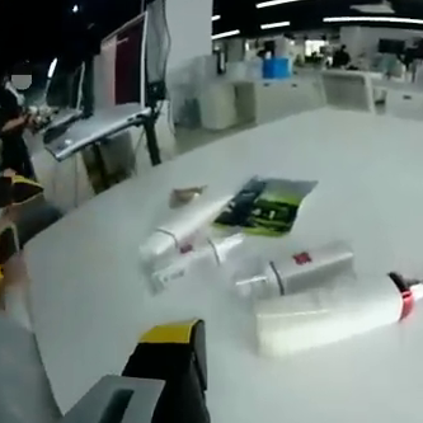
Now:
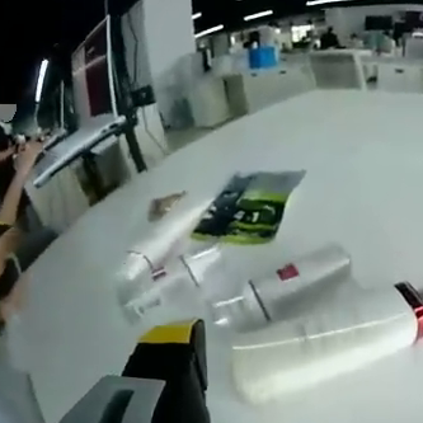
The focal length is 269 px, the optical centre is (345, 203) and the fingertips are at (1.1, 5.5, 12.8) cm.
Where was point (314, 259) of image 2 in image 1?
[324, 251]
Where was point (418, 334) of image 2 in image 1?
[403, 313]
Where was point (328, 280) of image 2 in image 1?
[335, 266]
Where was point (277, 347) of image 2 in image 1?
[289, 317]
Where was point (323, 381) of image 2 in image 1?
[329, 345]
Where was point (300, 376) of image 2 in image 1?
[309, 340]
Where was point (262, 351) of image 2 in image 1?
[276, 319]
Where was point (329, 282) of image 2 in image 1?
[336, 268]
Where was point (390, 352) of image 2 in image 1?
[382, 326]
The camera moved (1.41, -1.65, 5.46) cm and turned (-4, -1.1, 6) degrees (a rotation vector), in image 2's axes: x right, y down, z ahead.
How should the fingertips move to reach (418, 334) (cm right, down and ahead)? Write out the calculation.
Match in image 1: (403, 313)
Lens distortion: too large to triangulate
Depth ~ 16.4 cm
Right of the camera ~ 5.0 cm
Down from the camera ~ 9.0 cm
From the fingertips = (right, down, depth) - fingertips = (5.0, 9.0, 16.4) - (1.1, 5.5, 12.8) = (3.9, 3.5, 3.6) cm
Would closing now pinch that exact spot? no
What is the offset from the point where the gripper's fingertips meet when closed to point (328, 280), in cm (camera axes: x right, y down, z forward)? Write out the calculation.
Match in image 1: (335, 266)
Lens distortion: small
With the camera's turn undone = (335, 266) rotated by (4, 1.1, -6) degrees = (346, 247)
Parallax in y = 247 - 280 = -33 px
Pixels from centre = 247 - 203 = 44 px
Depth = (focal length * move down - pixels from centre * move ahead) / parallax = (269 * (-1.65) - 44 * 5.46) / (-33) = (-443.85 - 240.24) / (-33) = -684.09 / (-33) = 20.7 cm
Right of the camera = (x - centre x) * depth / focal length = (328 - 345) * 20.7 / 269 = -1.3 cm
Down from the camera = (y - centre y) * depth / focal length = (280 - 203) * 20.7 / 269 = 5.9 cm
From the fingertips = (right, down, depth) - fingertips = (-1.3, 5.9, 20.7) - (1.1, 5.5, 12.8) = (-2.4, 0.4, 7.9) cm
Would closing now pinch that exact spot? no
